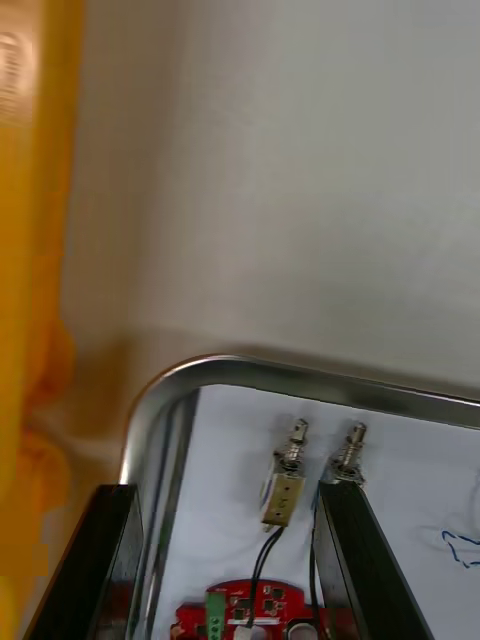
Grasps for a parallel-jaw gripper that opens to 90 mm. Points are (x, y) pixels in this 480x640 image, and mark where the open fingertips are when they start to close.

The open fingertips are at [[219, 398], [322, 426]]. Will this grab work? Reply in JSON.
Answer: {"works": false, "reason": "slips"}

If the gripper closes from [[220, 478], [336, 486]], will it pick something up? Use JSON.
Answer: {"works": true}

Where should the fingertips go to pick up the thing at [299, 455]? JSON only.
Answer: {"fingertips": [[248, 457], [320, 477]]}

